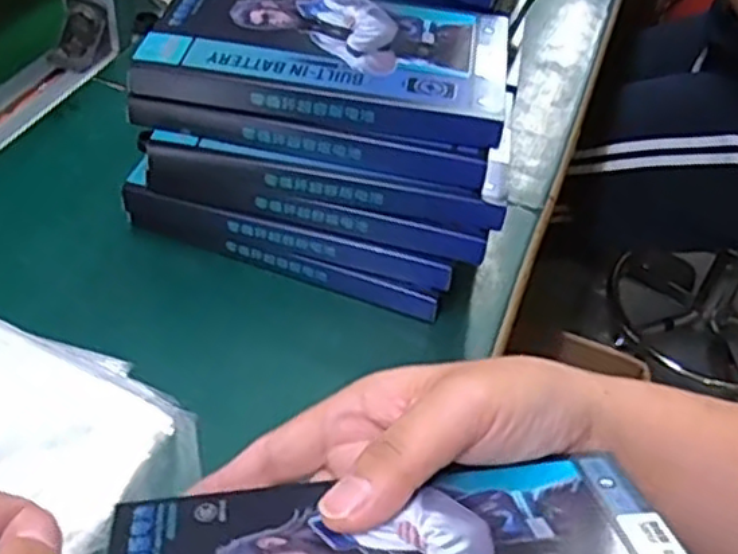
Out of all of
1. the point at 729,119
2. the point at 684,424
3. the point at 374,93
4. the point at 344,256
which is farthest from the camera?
the point at 729,119

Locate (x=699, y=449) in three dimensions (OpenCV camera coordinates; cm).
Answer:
(11.9, 6.2, 30.3)

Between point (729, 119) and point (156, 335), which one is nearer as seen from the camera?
point (156, 335)

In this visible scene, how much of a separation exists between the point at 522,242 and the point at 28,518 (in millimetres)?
287

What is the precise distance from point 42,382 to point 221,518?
0.126 meters

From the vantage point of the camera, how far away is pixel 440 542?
0.805 feet

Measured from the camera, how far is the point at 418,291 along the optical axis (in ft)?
1.294

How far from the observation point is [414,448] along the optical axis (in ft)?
0.848

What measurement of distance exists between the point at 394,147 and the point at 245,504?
169 mm

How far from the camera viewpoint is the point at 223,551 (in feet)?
0.797

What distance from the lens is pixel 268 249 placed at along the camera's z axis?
40.5 centimetres

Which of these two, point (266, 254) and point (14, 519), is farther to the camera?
point (266, 254)

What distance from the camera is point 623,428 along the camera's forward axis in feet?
0.988

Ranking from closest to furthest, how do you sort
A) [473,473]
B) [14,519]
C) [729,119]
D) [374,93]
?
[14,519] → [473,473] → [374,93] → [729,119]

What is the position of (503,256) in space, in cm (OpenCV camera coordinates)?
(7.1, -1.1, 44.0)

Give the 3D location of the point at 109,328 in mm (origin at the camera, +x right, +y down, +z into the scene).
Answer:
(-119, 24, 380)

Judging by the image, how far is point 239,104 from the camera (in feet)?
1.183

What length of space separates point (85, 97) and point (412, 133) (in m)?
0.241

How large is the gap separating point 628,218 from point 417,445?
0.857m

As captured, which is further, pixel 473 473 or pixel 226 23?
pixel 226 23

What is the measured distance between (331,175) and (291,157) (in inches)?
0.78

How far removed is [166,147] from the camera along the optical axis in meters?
0.373

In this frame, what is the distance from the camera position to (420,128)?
355 millimetres
